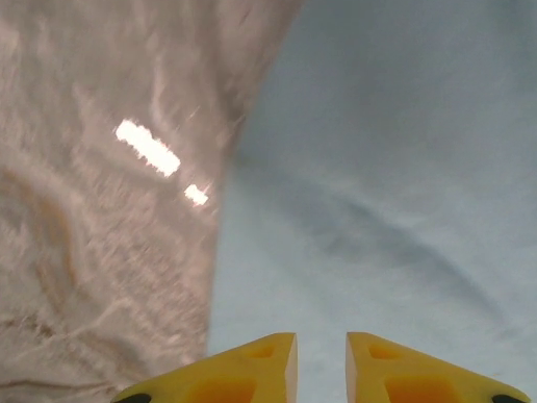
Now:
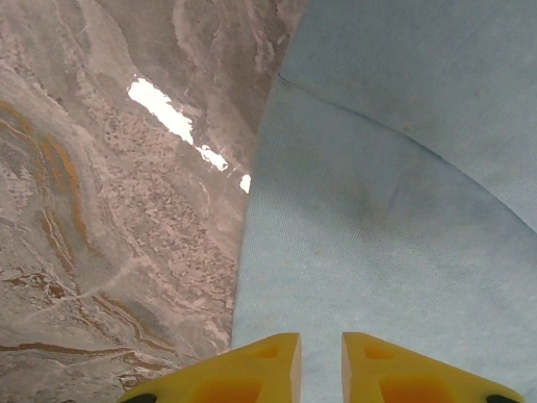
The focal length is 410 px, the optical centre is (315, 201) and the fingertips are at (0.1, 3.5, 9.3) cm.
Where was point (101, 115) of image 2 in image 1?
[90, 181]
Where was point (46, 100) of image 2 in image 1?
[43, 171]
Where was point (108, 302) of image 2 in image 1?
[93, 340]
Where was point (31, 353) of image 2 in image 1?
[20, 390]
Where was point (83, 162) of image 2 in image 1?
[74, 220]
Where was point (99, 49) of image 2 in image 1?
[91, 130]
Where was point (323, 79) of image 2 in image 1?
[272, 152]
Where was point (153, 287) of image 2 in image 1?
[133, 326]
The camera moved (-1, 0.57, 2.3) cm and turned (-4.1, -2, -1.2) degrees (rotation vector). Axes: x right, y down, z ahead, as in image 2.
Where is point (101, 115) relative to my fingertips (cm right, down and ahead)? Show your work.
Match in image 1: (90, 181)
Lens distortion: small
Without the rotation = (90, 181) rotated by (4.1, 2, 1.2) degrees = (108, 148)
Shift in y = 148 - 115 = 33 px
Pixels from centre = 148 - 201 = -53 px
Depth = (focal length × move down - pixels from centre × move ahead) / shift = (410 × 0.57 - (-53) × 2.3) / 33 = (233.7 - (-121.9)) / 33 = 355.6 / 33 = 10.8 cm
Right of the camera = (x - centre x) × depth / focal length = (101 - 315) × 10.8 / 410 = -5.6 cm
Down from the camera = (y - centre y) × depth / focal length = (115 - 201) × 10.8 / 410 = -2.3 cm
Offset = (right, down, depth) - fingertips = (-5.6, -2.3, 10.8) - (0.1, 3.5, 9.3) = (-5.7, -5.8, 1.5) cm
Between the fingers? no
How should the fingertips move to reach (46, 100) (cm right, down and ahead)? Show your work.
Match in image 1: (43, 171)
Lens distortion: small
Without the rotation = (43, 171) rotated by (4.1, 2, 1.2) degrees = (62, 137)
Shift in y = 137 - 100 = 37 px
Pixels from centre = 137 - 201 = -64 px
Depth = (focal length × move down - pixels from centre × move ahead) / shift = (410 × 0.57 - (-64) × 2.3) / 37 = (233.7 - (-147.2)) / 37 = 380.9 / 37 = 10.3 cm
Right of the camera ≈ -6.9 cm
Down from the camera ≈ -2.6 cm
Offset = (right, down, depth) - fingertips = (-6.9, -2.6, 10.3) - (0.1, 3.5, 9.3) = (-7.0, -6.1, 1.0) cm
Between the fingers? no
